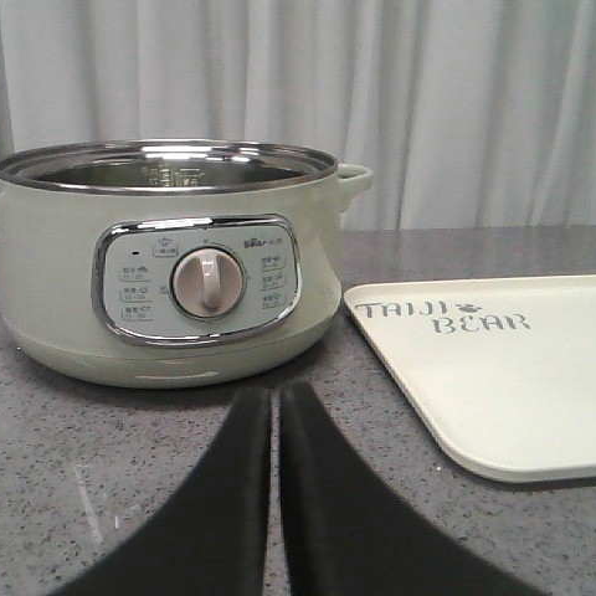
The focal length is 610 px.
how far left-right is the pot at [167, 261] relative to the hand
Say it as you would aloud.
Left: fifty-three millimetres
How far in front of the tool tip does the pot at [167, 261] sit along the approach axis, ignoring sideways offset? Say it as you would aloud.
Two hundred fourteen millimetres
